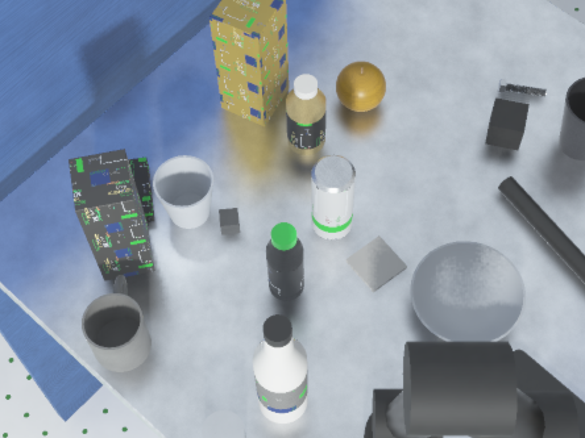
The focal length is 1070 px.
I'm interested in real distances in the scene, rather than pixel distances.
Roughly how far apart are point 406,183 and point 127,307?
406mm

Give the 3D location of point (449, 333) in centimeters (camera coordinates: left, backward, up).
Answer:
(-19.4, -131.0, -14.1)

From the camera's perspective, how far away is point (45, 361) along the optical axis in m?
1.915

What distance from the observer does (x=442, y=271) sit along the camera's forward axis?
135.1cm

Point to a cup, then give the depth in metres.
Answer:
(185, 190), 1.409 metres

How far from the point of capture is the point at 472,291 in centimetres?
134.3

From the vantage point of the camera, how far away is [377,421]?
45.02 inches

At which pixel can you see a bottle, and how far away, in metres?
(285, 262), 1.252 metres

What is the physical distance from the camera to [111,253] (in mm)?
1300

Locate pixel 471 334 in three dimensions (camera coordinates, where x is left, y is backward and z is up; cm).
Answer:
(-22.0, -131.2, -14.3)

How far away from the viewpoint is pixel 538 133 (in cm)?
145.5

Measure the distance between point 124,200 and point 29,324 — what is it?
66.2cm

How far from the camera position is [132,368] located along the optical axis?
1305 mm

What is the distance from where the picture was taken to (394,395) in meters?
1.160

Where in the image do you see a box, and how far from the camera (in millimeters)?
(111,213), 1216 millimeters

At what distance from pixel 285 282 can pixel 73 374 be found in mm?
884
